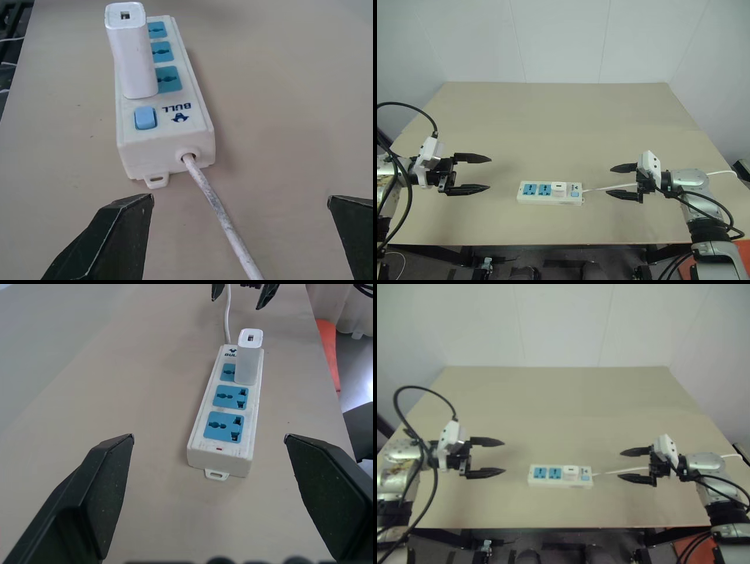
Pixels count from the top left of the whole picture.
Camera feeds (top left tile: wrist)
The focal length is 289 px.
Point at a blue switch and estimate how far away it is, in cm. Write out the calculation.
Pixel: (144, 118)
Edges: (134, 119), (155, 116)
Size in the image = √((155 - 134)² + (119 - 116)²) = 21 px
True size ≈ 1.3 cm
Depth = focal length · true size / size in the image = 289 · 1.3 / 21 = 17.9 cm
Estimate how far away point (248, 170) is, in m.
0.210
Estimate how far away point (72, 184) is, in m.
0.197
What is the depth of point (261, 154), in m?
0.221
